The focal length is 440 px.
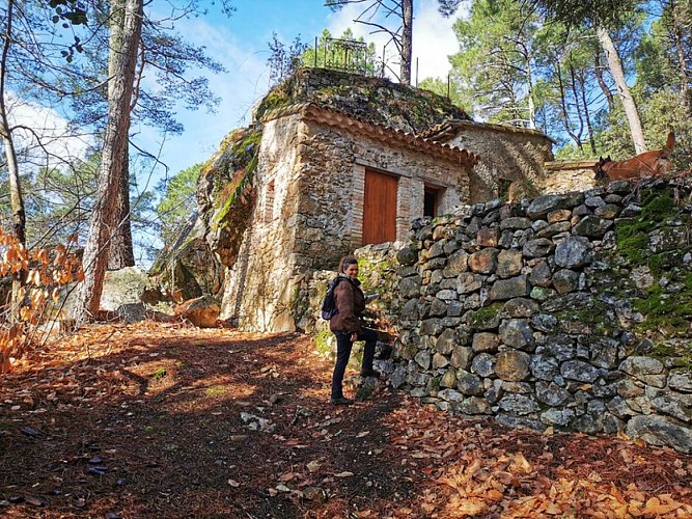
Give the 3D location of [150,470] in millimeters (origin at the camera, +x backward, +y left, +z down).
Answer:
(-3369, 1482, 1605)

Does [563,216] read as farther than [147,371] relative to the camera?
No

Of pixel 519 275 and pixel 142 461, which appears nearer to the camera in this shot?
pixel 142 461

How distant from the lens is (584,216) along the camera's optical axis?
3.81m

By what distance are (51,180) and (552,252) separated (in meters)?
10.1

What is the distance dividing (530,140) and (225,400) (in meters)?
11.2

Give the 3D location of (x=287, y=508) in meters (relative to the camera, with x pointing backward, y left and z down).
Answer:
(-3.07, 0.40, 1.72)

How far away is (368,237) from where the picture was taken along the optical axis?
29.7ft

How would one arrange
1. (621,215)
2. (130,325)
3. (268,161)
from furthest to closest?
(268,161) → (130,325) → (621,215)

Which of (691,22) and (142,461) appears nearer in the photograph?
(142,461)

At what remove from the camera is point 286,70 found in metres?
14.5

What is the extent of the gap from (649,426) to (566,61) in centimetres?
2301

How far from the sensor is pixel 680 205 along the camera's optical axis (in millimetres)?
3377

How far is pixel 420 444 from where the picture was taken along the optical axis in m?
3.89

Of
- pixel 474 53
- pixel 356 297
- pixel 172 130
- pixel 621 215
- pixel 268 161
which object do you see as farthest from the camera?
pixel 474 53

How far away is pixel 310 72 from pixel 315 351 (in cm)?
822

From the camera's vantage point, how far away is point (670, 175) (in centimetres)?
350

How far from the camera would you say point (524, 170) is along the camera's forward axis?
1235 cm

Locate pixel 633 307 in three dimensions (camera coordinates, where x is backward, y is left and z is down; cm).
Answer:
(-347, -225, 38)

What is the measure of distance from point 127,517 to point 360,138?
7683mm

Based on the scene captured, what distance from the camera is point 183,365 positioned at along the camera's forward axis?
5730 millimetres

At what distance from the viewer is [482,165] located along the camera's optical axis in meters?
11.6

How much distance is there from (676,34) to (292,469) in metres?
20.0
